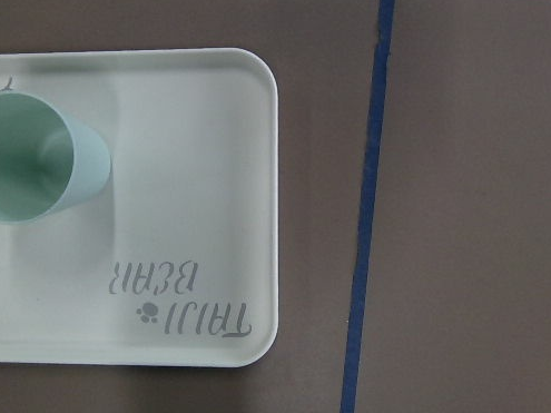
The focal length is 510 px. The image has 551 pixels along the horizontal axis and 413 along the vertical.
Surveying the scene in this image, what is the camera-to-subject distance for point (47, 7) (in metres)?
0.369

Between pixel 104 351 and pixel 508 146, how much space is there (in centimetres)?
32.4

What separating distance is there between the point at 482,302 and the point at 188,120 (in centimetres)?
24.5

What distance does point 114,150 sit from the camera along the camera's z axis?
1.222ft

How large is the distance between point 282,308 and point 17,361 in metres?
0.200

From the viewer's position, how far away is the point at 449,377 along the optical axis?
370 millimetres

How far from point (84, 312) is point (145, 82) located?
174 millimetres

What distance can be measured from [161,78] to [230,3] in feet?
0.236

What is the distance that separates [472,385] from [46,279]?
319 mm

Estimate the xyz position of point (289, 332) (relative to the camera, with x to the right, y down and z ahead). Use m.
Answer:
(0.010, 0.091, 0.373)

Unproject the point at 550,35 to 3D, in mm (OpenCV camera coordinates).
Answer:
(187, -117, 355)

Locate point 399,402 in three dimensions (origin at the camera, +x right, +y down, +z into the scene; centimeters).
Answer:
(8.9, 14.1, 37.2)

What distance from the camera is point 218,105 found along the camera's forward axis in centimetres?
36.6

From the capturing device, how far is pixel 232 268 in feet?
1.219

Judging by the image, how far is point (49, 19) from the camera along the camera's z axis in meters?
0.369

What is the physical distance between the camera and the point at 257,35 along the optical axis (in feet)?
1.192

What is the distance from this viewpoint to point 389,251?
0.367 m

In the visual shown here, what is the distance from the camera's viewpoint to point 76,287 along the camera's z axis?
37.7 cm
